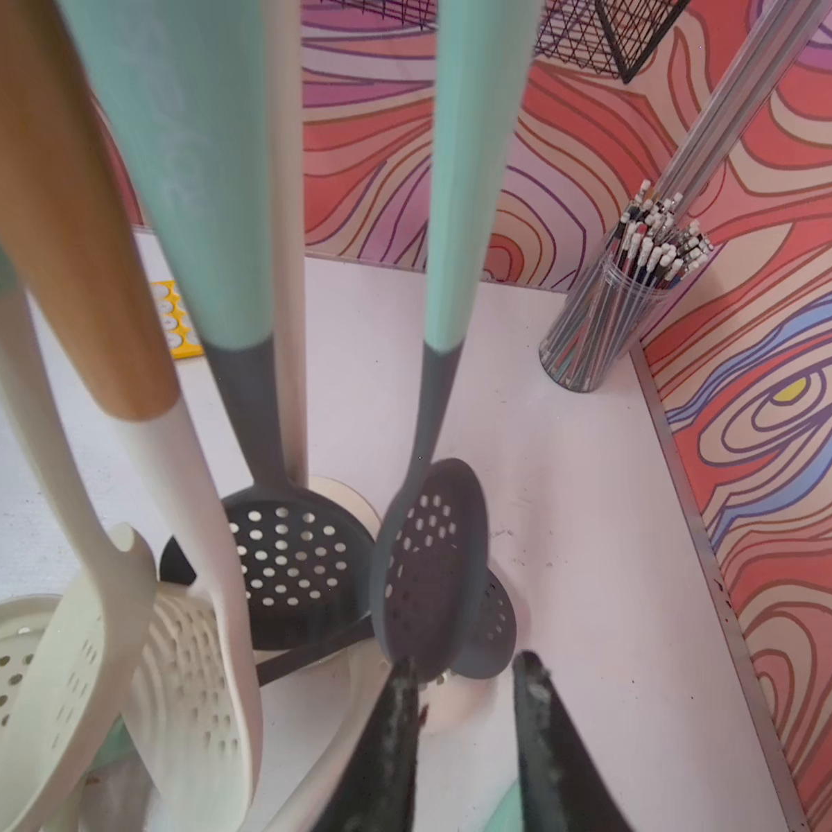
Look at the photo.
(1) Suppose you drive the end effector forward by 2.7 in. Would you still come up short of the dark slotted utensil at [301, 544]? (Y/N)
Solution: Y
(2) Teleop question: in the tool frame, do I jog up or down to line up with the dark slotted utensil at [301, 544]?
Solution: down
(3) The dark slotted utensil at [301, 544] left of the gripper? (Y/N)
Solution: Y
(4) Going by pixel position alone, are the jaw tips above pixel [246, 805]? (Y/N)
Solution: Y
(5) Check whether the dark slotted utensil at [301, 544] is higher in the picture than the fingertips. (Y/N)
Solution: Y
